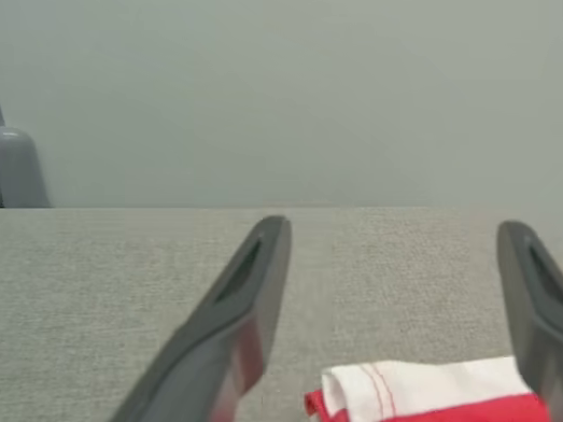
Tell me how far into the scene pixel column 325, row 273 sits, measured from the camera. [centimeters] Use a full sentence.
The z-distance from the camera to pixel column 325, row 273 is 29.6 cm.
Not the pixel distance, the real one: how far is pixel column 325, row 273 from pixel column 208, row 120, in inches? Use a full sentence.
Between pixel column 325, row 273 and pixel column 208, row 120, the distance is 13.0 in.
